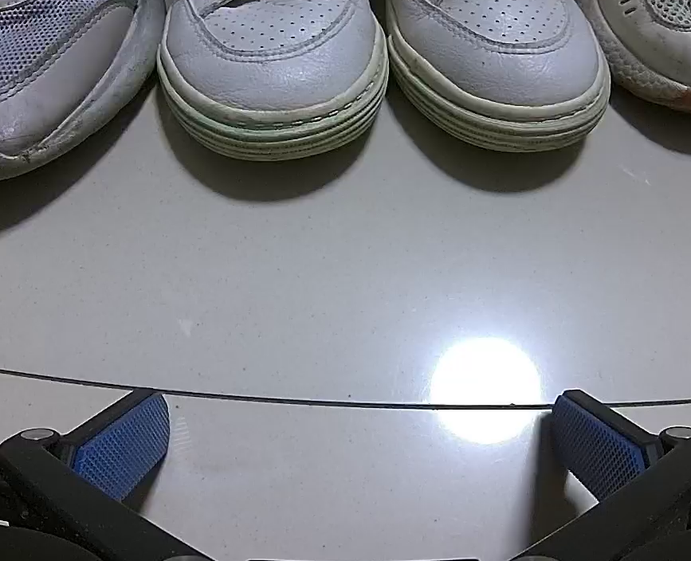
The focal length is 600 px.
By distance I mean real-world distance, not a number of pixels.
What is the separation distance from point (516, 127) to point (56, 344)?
0.16 meters

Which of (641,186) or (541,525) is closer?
(541,525)

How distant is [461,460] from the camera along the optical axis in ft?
0.52

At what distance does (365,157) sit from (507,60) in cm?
6.1

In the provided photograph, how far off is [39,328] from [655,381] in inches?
7.74

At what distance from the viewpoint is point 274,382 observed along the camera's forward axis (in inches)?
6.68

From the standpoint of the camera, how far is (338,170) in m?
0.20

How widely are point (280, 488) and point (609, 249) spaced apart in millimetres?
130

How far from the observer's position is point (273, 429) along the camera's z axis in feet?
0.54

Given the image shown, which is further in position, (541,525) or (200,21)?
(200,21)

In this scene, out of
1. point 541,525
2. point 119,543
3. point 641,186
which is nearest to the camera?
point 119,543

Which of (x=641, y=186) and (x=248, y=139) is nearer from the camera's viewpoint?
(x=248, y=139)

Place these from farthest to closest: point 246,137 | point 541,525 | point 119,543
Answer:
point 246,137 → point 541,525 → point 119,543

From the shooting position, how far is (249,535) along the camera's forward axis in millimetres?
149

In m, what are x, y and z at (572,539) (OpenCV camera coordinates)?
(0.028, 0.033, 0.067)

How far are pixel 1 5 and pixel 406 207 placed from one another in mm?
154

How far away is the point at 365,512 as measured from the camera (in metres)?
0.15

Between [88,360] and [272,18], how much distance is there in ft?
0.39

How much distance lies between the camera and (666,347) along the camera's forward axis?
173 mm

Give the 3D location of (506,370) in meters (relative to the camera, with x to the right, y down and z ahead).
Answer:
(0.047, 0.027, 0.171)

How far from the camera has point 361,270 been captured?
186mm

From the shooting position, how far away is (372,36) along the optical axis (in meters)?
0.18

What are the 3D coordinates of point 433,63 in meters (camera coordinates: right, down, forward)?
(0.027, -0.067, 0.176)
